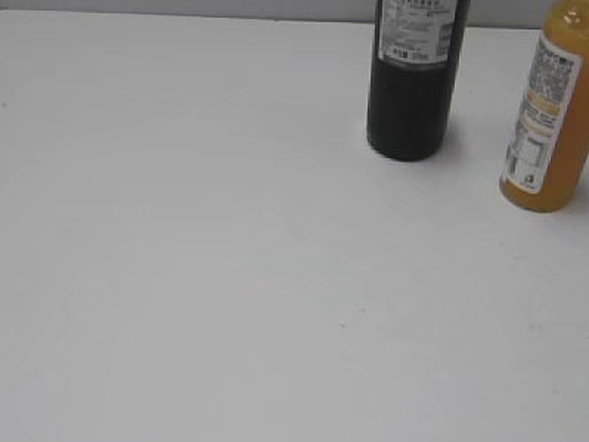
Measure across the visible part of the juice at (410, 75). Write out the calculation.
True size: about 5.8 cm
Endpoints: (370, 72), (454, 80)
Size in pixels = sqrt((454 - 370)^2 + (80 - 72)^2) = 84 px
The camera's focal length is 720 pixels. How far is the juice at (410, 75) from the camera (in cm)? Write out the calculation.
Distance from the camera = focal length * true size / size in pixels = 720 * 5.8 / 84 = 49.7 cm
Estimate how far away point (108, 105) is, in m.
0.57
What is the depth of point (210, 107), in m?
0.58
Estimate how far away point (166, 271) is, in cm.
46.2
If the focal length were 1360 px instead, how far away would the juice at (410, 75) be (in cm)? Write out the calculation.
Distance from the camera = focal length * true size / size in pixels = 1360 * 5.8 / 84 = 93.9 cm
